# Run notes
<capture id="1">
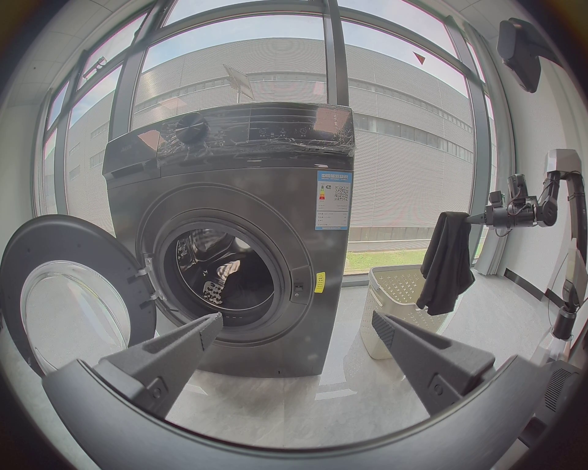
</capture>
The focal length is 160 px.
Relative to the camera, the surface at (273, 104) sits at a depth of 232 millimeters.
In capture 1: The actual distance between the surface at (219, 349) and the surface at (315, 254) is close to 441 millimeters.
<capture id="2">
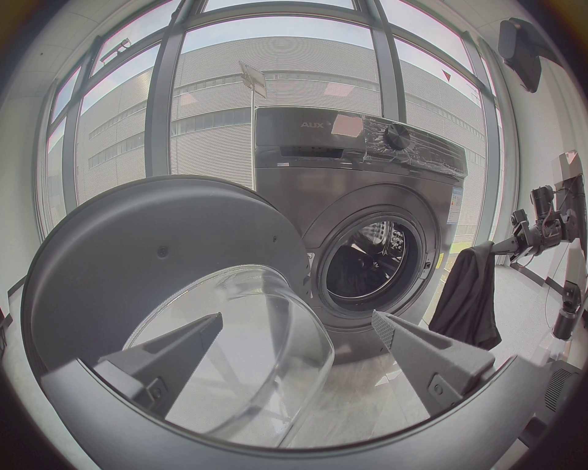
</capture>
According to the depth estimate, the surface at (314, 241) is 353 millimeters from the camera.
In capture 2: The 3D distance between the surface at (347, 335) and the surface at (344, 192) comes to 454 millimeters.
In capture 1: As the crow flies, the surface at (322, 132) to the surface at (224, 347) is 615 millimeters.
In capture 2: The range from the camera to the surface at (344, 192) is 315 millimeters.
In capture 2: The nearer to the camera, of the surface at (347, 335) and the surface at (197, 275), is the surface at (197, 275).
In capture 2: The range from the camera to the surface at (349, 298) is 505 millimeters.
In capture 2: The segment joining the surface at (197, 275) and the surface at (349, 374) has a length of 718 millimeters.
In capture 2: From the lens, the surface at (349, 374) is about 491 millimeters away.
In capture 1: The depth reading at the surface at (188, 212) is 288 millimeters.
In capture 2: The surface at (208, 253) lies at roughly 123 millimeters from the camera.
